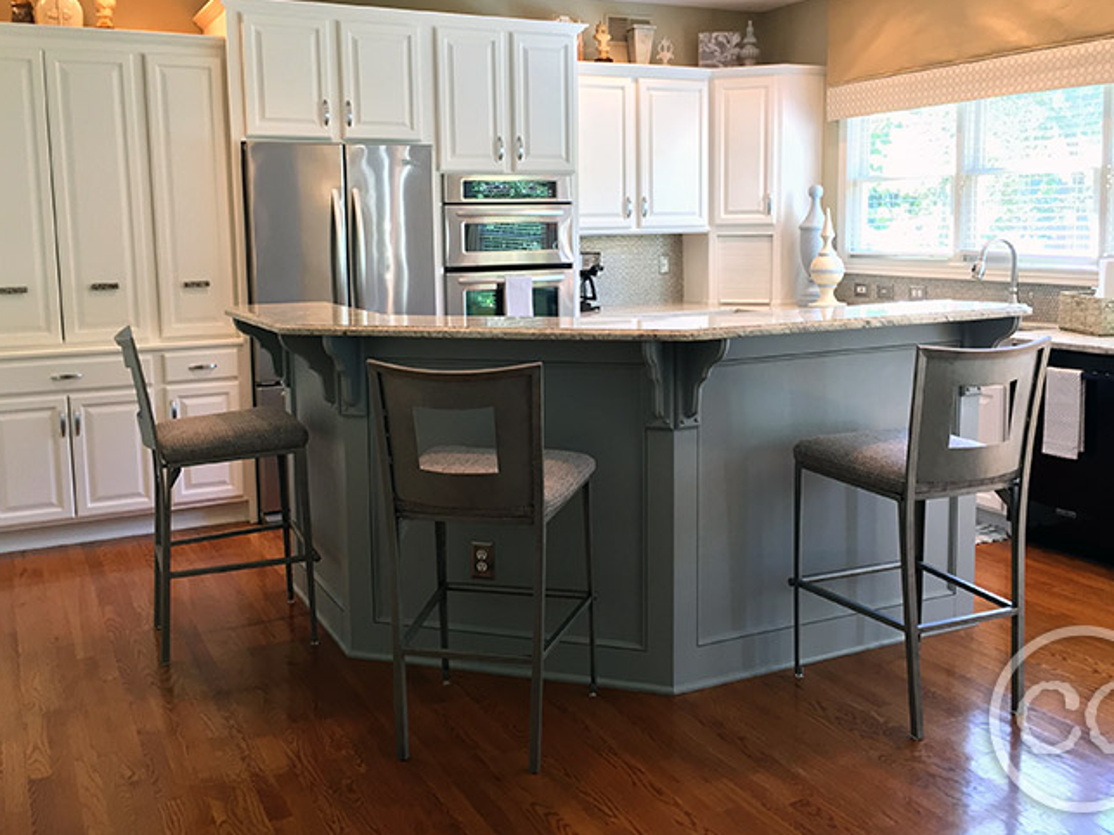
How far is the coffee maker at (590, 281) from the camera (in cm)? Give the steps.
Endpoints: (592, 251), (590, 312)
Actual size ~ 34.3 cm
Size in pixels = sqrt((592 - 590)**2 + (312 - 251)**2) = 61 px
Focal length ~ 1070 px
Distance = focal length * actual size / size in pixels = 1070 * 34.3 / 61 = 601.7 cm
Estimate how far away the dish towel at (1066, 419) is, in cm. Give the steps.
Endpoints: (1064, 368), (1063, 458)
Actual size ~ 35.3 cm
Size in pixels = sqrt((1064 - 1063)**2 + (458 - 368)**2) = 90 px
Distance = focal length * actual size / size in pixels = 1070 * 35.3 / 90 = 419.7 cm
